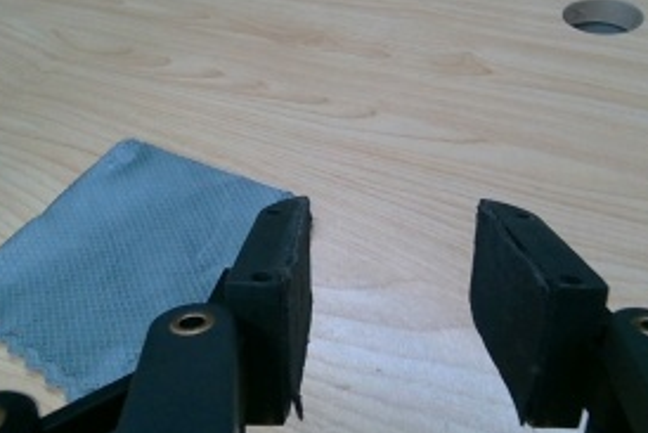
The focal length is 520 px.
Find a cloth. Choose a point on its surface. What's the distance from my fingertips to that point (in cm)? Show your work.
Where the fingertips would meet: pixel (392, 254), depth ≈ 11.2 cm
Cloth: pixel (124, 254), depth ≈ 24.3 cm
Ahead = object depth − fingertip depth = 24.3 − 11.2 = 13.1 cm
Right of the fingertips ≈ -11.7 cm
Down from the fingertips ≈ 0.8 cm
Distance = √(ahead² + right² + down²) = √(13.1² + (-11.7)² + 0.8²) = 17.6 cm
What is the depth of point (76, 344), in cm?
21.1
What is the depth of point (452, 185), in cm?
25.0
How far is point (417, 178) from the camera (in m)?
0.26
